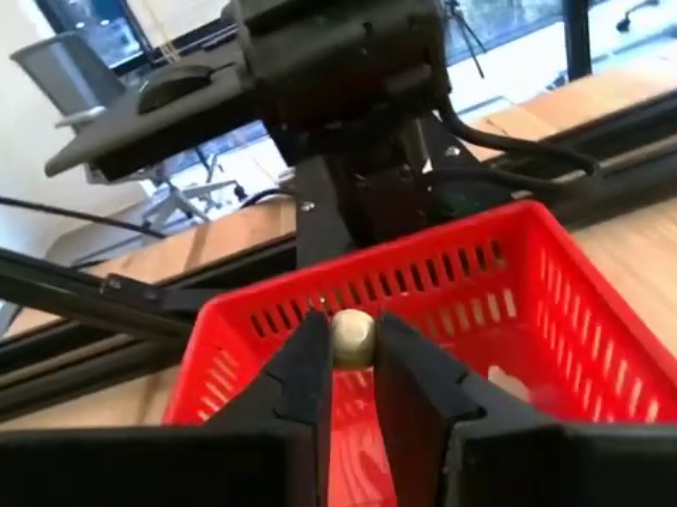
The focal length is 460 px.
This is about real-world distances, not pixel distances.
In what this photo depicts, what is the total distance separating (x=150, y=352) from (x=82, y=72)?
2515 mm

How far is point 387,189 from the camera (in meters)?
0.22

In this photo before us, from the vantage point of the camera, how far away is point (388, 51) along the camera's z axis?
17.9 centimetres

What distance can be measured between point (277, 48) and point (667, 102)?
9.63 inches

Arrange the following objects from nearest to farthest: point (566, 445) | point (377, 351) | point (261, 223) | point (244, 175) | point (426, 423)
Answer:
point (566, 445) < point (426, 423) < point (377, 351) < point (261, 223) < point (244, 175)

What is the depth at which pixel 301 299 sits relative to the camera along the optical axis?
0.674 ft

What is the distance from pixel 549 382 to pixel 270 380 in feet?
0.47

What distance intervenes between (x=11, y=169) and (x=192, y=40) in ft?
4.82

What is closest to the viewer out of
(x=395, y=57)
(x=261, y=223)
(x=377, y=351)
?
(x=377, y=351)

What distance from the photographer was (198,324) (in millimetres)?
194

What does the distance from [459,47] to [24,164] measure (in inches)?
114.90

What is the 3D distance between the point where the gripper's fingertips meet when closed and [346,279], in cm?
9.2

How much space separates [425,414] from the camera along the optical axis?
0.227 ft

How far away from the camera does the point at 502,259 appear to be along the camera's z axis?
19.6cm

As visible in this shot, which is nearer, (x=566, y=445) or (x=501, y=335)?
(x=566, y=445)

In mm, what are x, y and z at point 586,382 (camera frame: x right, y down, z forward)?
(82, 43, 155)

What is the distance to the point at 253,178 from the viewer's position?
2631 millimetres

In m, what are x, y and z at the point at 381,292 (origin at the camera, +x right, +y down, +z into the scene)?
(0.019, 0.017, 0.204)

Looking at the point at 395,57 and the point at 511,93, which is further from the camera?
the point at 511,93

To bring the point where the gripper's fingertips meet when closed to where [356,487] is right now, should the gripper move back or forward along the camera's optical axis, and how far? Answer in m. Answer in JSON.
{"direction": "forward", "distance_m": 0.063}

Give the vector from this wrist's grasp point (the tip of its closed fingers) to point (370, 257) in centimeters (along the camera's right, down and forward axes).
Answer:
(0.8, -1.7, 8.7)

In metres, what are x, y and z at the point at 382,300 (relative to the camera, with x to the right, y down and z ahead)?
(0.020, 0.021, 0.205)

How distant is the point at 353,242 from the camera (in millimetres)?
254

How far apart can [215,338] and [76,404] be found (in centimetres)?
14.8

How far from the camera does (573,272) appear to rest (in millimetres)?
152

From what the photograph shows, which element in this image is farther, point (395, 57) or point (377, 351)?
point (395, 57)

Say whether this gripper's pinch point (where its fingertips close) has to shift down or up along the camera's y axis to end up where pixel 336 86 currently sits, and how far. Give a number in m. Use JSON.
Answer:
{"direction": "up", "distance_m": 0.086}
